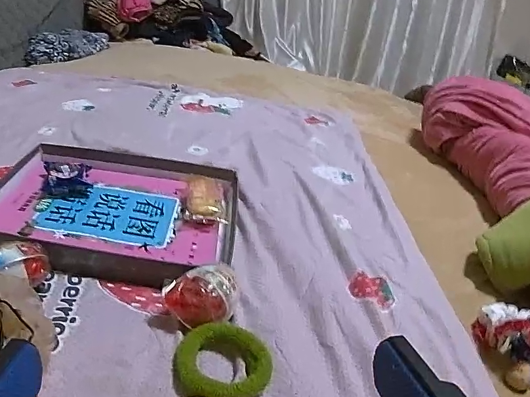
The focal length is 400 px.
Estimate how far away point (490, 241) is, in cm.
47.2
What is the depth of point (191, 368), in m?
0.289
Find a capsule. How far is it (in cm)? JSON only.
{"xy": [204, 294], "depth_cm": 33.9}
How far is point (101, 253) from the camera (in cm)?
38.7
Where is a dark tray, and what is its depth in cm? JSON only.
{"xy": [147, 271], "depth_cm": 39.3}
